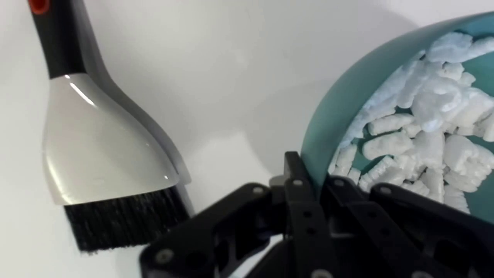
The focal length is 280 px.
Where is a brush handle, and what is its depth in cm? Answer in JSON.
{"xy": [52, 12], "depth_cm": 25.6}
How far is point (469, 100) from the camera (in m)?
0.178
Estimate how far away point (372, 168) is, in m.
0.199
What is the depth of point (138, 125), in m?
0.282
